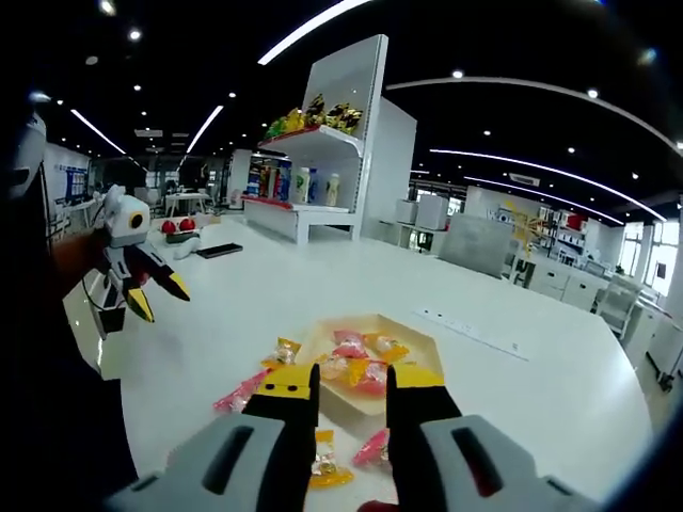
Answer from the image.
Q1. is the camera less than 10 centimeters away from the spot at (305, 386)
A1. yep

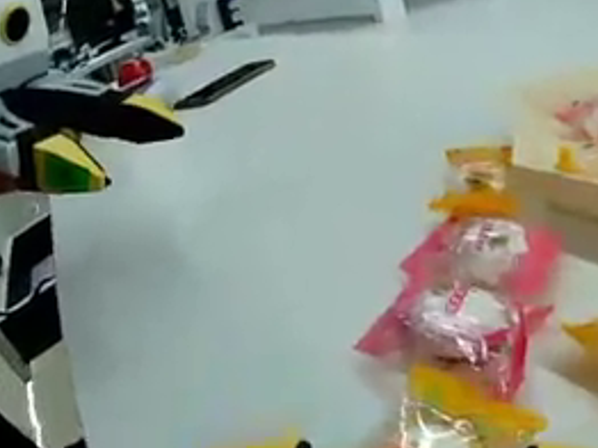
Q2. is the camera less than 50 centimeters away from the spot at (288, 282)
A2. yep

